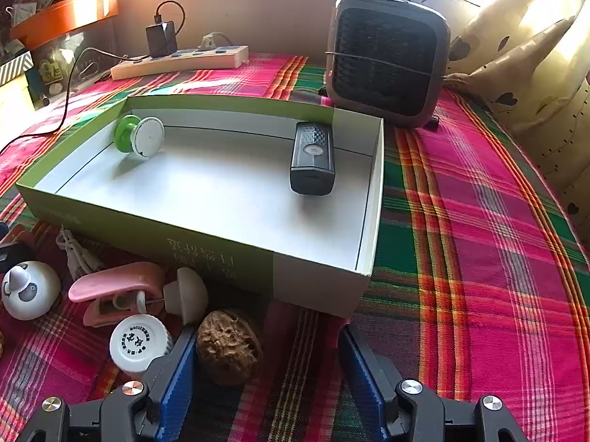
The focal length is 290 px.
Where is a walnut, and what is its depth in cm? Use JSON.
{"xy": [229, 350], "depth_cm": 10.2}
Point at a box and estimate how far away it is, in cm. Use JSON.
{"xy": [214, 205], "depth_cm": 17.7}
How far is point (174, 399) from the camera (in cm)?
7.5
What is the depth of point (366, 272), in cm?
10.3
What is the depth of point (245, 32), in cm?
46.6
